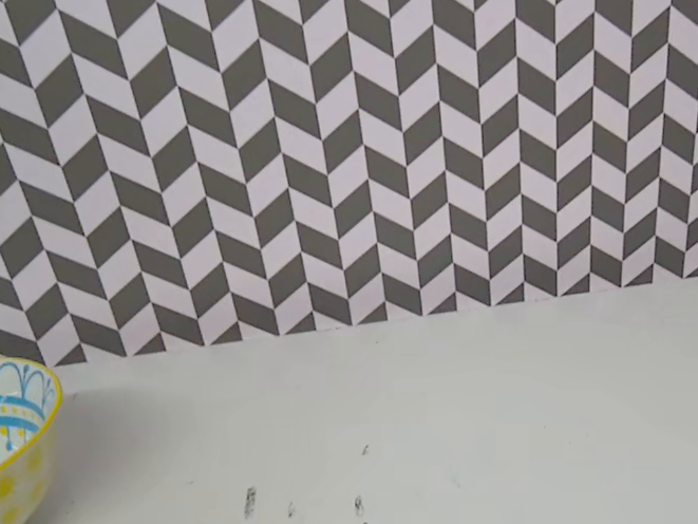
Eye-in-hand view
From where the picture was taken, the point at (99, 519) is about 33.8 cm away.
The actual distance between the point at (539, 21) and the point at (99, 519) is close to 36.2 cm.
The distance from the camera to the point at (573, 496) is 29.9 cm.
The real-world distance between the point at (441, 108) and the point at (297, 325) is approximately 16.9 cm.
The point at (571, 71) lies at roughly 46.4 cm from the camera.
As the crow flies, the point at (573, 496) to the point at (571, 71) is 27.3 cm.
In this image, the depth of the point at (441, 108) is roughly 46.7 cm.
